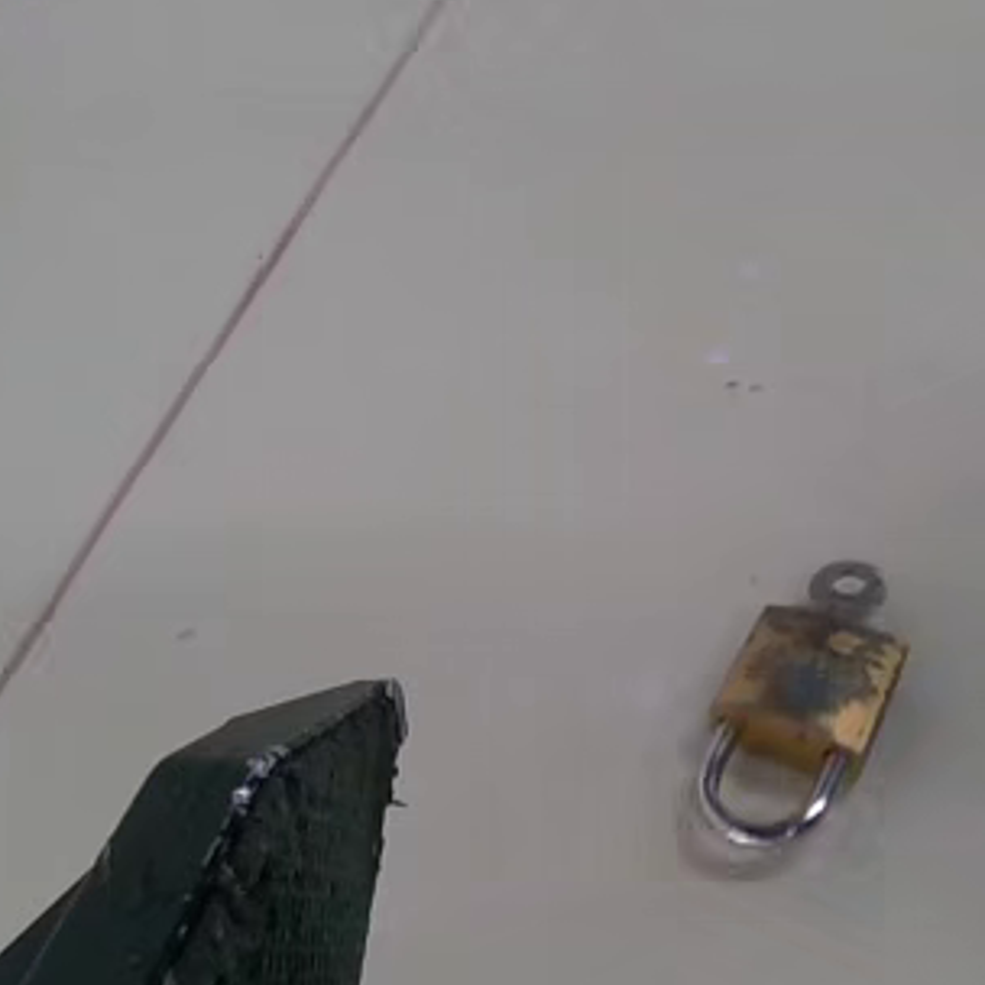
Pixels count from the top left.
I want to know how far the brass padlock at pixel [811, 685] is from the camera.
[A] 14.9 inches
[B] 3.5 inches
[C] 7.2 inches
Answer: C
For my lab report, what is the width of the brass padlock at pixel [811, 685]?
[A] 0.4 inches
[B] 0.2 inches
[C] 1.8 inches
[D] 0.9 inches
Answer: D
